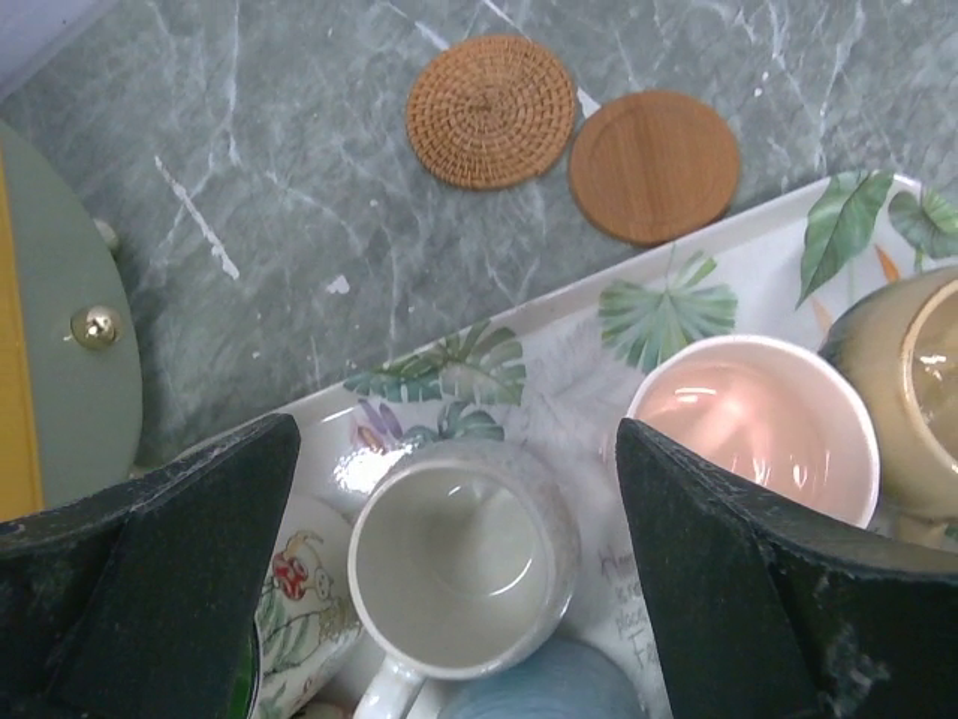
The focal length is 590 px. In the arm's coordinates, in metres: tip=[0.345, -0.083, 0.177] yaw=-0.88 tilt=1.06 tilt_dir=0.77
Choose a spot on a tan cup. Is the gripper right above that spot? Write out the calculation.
Tan cup: at (900, 330)
Where the gripper would land: (518, 451)
Offset right in the picture: about 0.139 m
Offset up in the picture: about 0.041 m
Picture right, in the arm's axes = (cos(yaw), sin(yaw)) = (cos(-0.88), sin(-0.88)) = (0.637, -0.771)
Picture up, in the arm's axes = (-sin(yaw), cos(yaw)) = (0.771, 0.637)
Move = offset right * picture right + offset up * picture up = 0.139 * (0.637, -0.771) + 0.041 * (0.771, 0.637) = (0.120, -0.081) m
New position = tip + move = (0.345, -0.083) + (0.120, -0.081) = (0.465, -0.164) m
Length of the move = sqrt(0.120^2 + (-0.081)^2) = 0.145 m
Lined up (within 0.02 m)? 0.145 >= 0.02, so no
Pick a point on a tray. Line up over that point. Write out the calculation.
Tray: at (544, 375)
Where the gripper would land: (518, 451)
Offset right in the picture: about 0.008 m
Offset up in the picture: about 0.040 m
Picture right, in the arm's axes = (cos(yaw), sin(yaw)) = (cos(-0.88), sin(-0.88)) = (0.637, -0.771)
Picture up, in the arm's axes = (-sin(yaw), cos(yaw)) = (0.771, 0.637)
Move = offset right * picture right + offset up * picture up = 0.008 * (0.637, -0.771) + 0.040 * (0.771, 0.637) = (0.036, 0.019) m
New position = tip + move = (0.345, -0.083) + (0.036, 0.019) = (0.381, -0.064) m
Length of the move = sqrt(0.036^2 + 0.019^2) = 0.041 m
Lined up before moving (within 0.02 m)? 0.041 >= 0.02, so no
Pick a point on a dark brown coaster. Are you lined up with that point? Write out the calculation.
Dark brown coaster: at (490, 108)
Where the gripper would land: (518, 451)
Offset right in the picture: about -0.020 m
Offset up in the picture: about 0.198 m
Picture right, in the arm's axes = (cos(yaw), sin(yaw)) = (cos(-0.88), sin(-0.88)) = (0.637, -0.771)
Picture up, in the arm's axes = (-sin(yaw), cos(yaw)) = (0.771, 0.637)
Move = offset right * picture right + offset up * picture up = -0.020 * (0.637, -0.771) + 0.198 * (0.771, 0.637) = (0.140, 0.142) m
New position = tip + move = (0.345, -0.083) + (0.140, 0.142) = (0.485, 0.059) m
Length of the move = sqrt(0.140^2 + 0.142^2) = 0.199 m
Lined up (within 0.02 m)? 0.199 >= 0.02, so no
